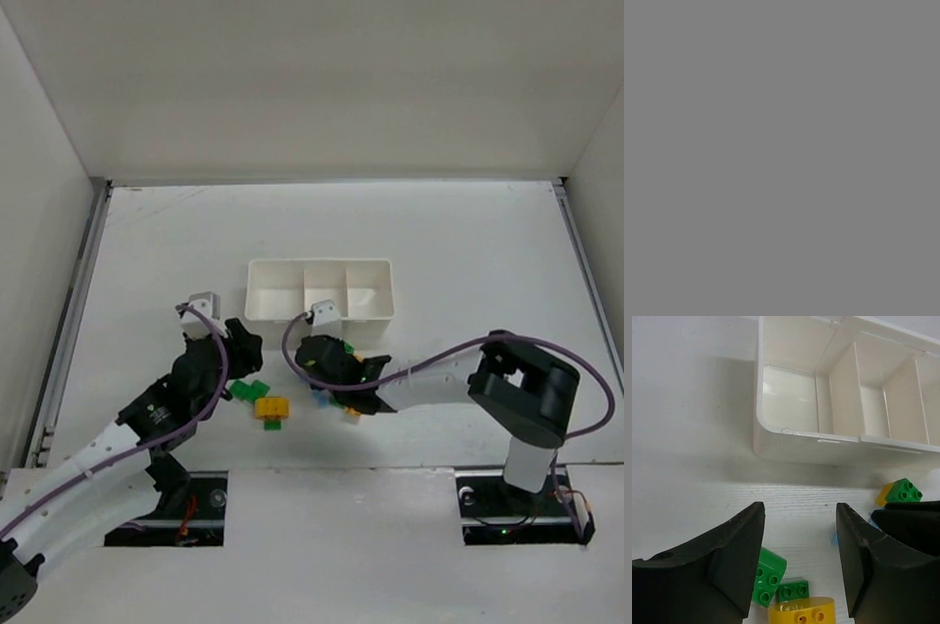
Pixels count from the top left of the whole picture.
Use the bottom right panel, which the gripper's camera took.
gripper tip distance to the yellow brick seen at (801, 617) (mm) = 119
